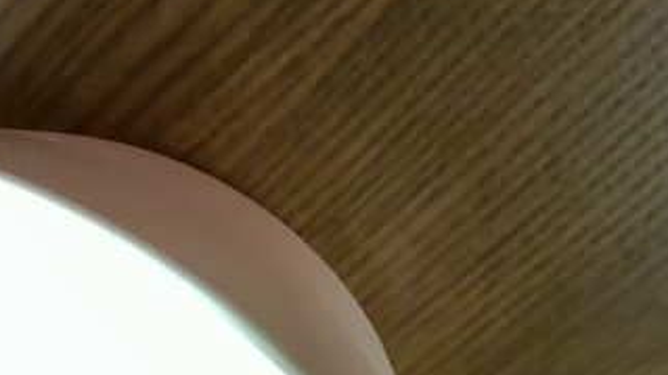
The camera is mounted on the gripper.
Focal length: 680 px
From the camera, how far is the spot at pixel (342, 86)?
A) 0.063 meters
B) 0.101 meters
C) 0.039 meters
B)
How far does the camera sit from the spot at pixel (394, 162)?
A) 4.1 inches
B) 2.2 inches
A)
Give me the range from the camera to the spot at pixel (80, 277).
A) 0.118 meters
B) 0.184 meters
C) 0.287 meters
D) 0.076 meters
A)
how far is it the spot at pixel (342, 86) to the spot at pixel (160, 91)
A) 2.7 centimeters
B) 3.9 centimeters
A)
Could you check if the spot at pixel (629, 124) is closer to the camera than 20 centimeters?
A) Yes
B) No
A)
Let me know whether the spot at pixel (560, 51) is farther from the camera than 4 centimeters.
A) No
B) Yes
B)
